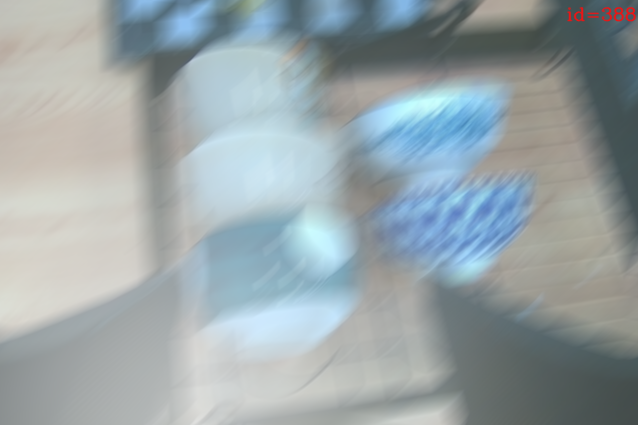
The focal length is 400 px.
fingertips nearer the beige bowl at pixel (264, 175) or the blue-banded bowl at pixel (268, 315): The blue-banded bowl.
